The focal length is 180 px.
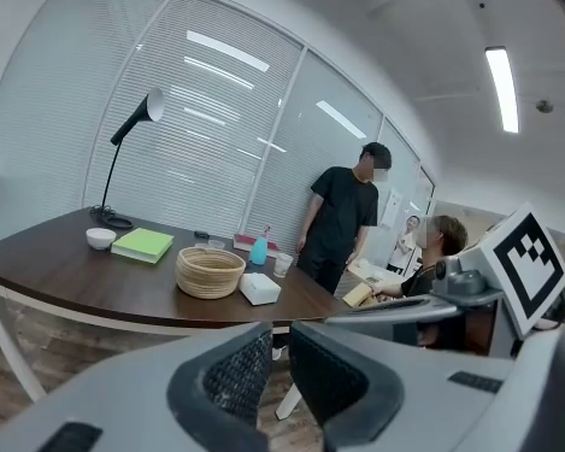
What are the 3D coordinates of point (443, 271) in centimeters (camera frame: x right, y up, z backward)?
(14.1, -3.8, -12.5)

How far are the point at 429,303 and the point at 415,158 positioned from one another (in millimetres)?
2918

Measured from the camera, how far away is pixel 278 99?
1.185m

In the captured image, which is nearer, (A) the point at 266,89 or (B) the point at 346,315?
(B) the point at 346,315

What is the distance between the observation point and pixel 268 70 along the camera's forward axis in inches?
42.99

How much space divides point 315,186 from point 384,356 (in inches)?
53.52

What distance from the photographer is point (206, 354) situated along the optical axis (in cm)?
6.7

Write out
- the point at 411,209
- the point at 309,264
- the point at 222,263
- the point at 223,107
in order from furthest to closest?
1. the point at 411,209
2. the point at 309,264
3. the point at 223,107
4. the point at 222,263

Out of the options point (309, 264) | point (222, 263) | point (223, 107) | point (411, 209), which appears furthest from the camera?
point (411, 209)

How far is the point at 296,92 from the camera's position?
123.7 centimetres

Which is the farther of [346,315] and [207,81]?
[207,81]

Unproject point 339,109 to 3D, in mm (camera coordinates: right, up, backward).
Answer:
(503, 1049, -1445)

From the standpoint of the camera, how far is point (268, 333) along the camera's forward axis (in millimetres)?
99

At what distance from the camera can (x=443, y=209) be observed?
274.4cm

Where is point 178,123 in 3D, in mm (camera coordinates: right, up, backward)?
(-620, 626, -937)

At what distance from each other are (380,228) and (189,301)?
2.265 meters

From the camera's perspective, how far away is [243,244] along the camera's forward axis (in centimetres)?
98.8

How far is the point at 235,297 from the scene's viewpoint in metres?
0.491

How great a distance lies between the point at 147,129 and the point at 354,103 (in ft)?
5.653

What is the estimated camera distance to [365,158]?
3.835 ft

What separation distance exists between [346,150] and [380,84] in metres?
1.016

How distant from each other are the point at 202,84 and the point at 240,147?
47.8 centimetres

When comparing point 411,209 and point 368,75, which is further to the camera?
point 411,209
